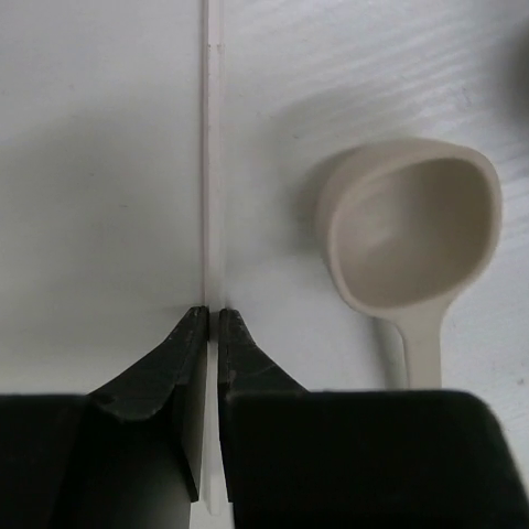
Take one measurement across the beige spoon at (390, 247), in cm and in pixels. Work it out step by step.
Actual size ≈ 5.1 cm
Edge pixels: (315, 218), (474, 281)
Apparent size = √((474 - 315)² + (281 - 218)²) = 171 px
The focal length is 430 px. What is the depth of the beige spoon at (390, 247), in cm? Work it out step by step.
Depth = focal length · actual size / apparent size = 430 · 5.1 / 171 = 12.8 cm
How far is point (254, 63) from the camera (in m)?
0.117
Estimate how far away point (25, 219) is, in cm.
13.7
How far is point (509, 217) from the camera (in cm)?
13.4
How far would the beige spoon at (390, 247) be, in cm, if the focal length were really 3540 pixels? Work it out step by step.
Depth = focal length · actual size / apparent size = 3540 · 5.1 / 171 = 105.6 cm
